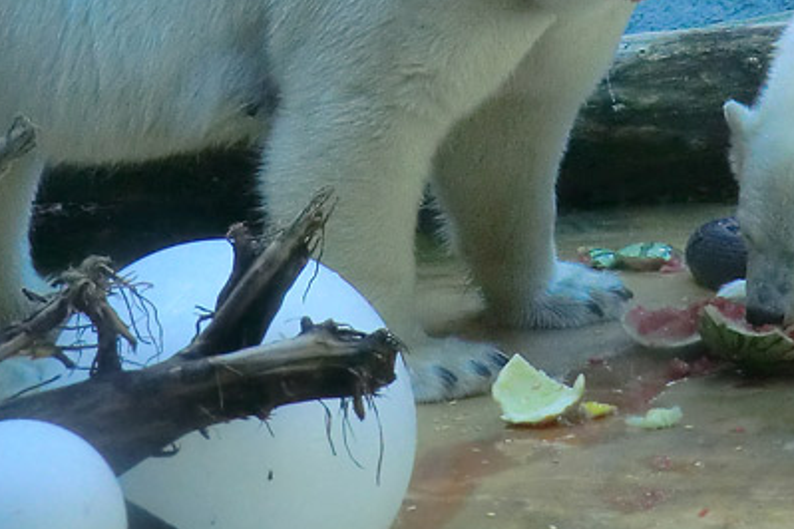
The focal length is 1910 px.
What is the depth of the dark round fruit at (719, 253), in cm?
399.8
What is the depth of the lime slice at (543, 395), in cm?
324.8
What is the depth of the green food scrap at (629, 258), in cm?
432.4
